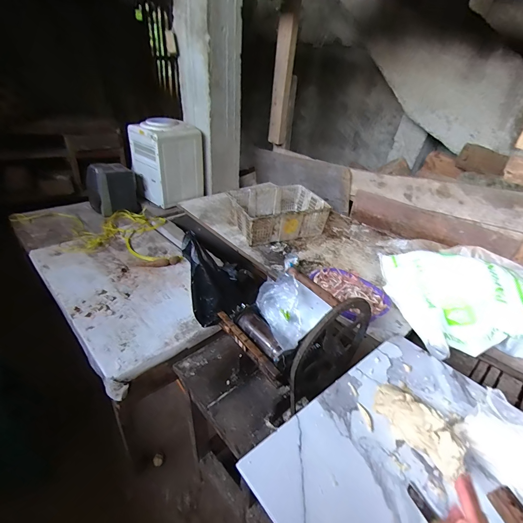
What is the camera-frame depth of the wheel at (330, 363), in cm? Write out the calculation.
Opposite edges: (370, 310), (289, 392)
True span across the view ≈ 27.4 cm
Span in pixels = √((370 − 289)² + (392 − 310)²) = 115 px
Focal length ≈ 300 px
Distance = focal length × true span ÷ span in pixels = 300 × 27.4 ÷ 115 = 71.5 cm
